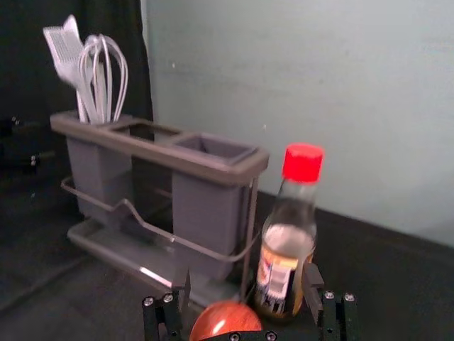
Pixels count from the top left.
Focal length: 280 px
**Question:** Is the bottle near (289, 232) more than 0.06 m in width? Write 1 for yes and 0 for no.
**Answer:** 0

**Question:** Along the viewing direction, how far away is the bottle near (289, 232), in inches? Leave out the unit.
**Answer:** 9.1

